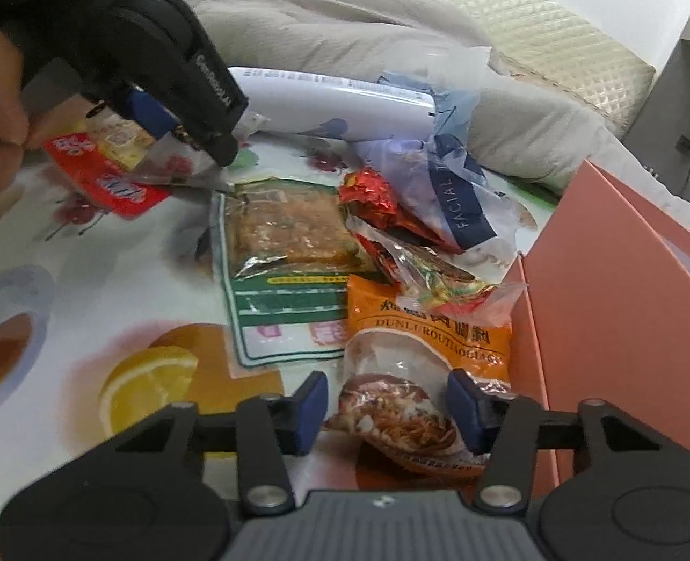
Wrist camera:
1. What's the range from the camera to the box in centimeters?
12.7 centimetres.
